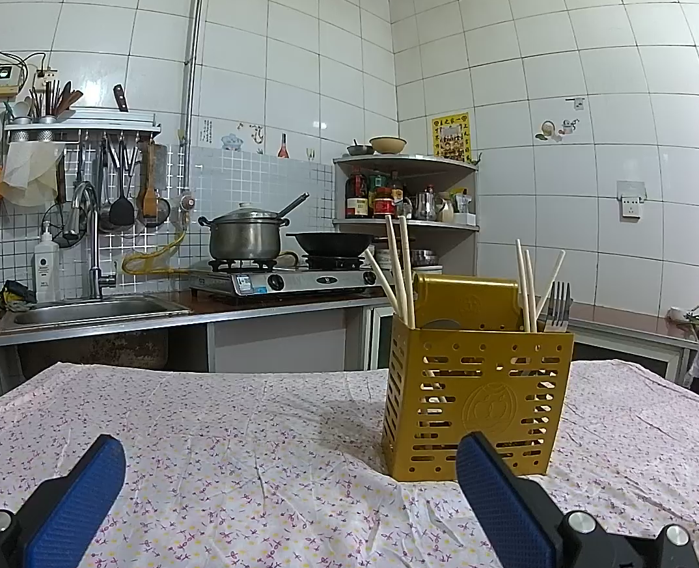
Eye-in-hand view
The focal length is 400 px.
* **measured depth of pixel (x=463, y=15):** 196.3cm
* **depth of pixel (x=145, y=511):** 22.3cm
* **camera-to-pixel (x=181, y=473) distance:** 28.2cm
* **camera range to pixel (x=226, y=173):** 163.7cm
